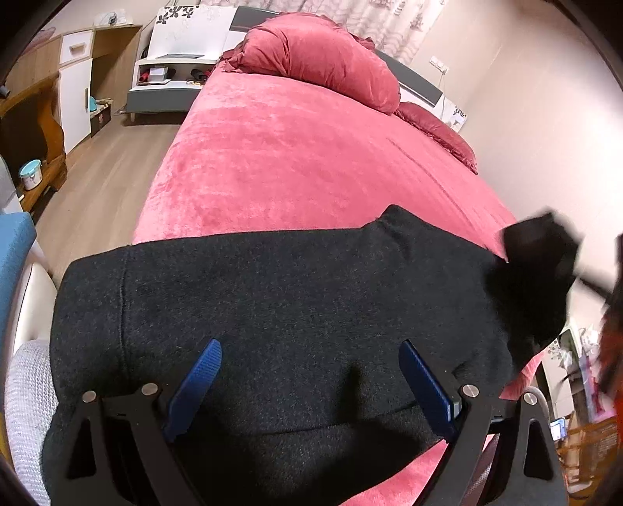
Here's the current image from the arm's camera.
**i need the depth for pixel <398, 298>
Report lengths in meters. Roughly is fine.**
That's 0.19m.

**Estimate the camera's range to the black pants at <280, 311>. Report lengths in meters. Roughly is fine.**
About 0.15m.

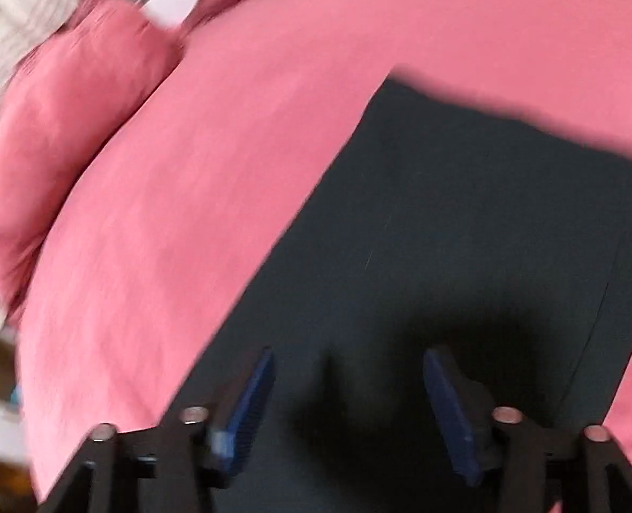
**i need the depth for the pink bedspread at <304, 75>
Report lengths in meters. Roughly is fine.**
That's 0.33m.

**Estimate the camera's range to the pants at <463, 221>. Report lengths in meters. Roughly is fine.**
About 0.17m.

